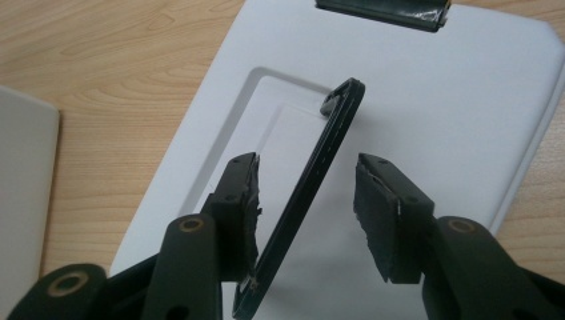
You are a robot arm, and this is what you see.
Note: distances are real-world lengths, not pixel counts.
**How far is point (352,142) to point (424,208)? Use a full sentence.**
Measured in 3D, the distance from point (352,142) to point (424,208) is 8.4 cm.

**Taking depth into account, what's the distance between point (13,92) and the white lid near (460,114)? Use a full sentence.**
The distance separating point (13,92) and the white lid near (460,114) is roughly 33.5 cm.

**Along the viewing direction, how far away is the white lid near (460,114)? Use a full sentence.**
From the lens, the white lid near (460,114) is about 13.5 cm away.

